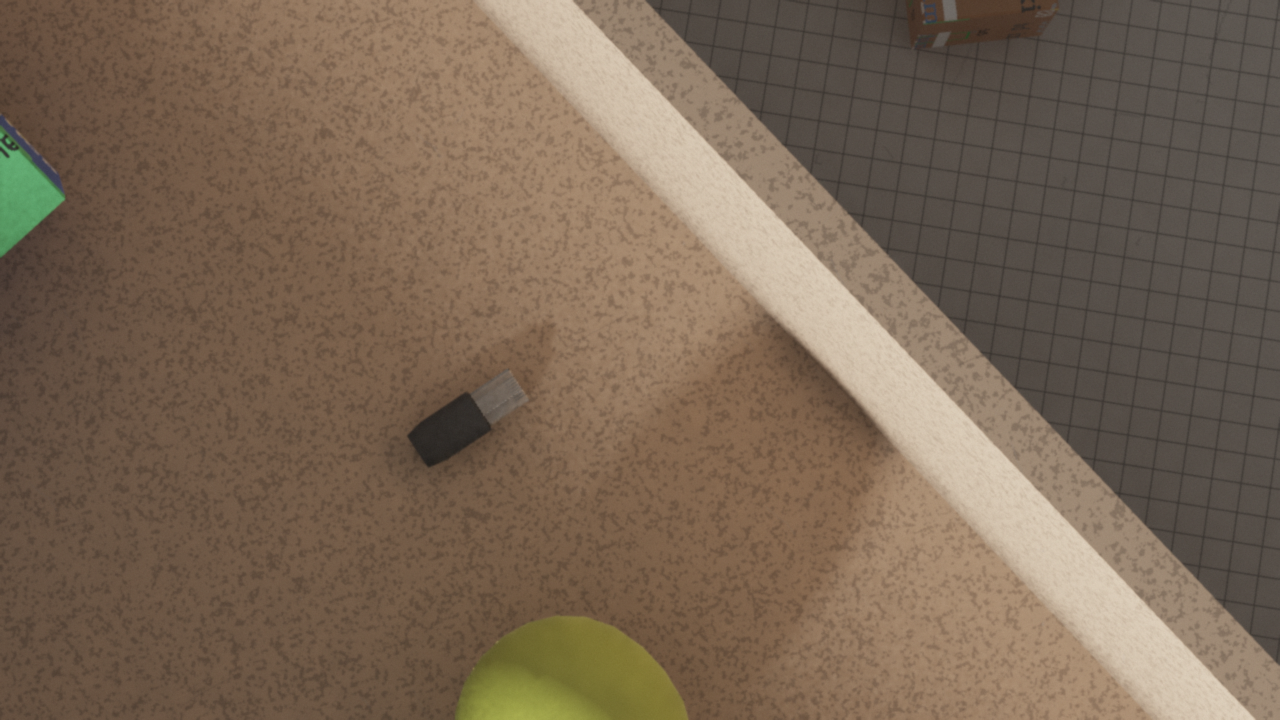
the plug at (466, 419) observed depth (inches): 31.8
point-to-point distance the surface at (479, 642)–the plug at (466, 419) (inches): 2.8
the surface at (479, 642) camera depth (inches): 32.0
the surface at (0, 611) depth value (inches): 32.1
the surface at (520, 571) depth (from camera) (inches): 32.1
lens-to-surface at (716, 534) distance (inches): 32.1
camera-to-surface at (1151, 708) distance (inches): 31.1
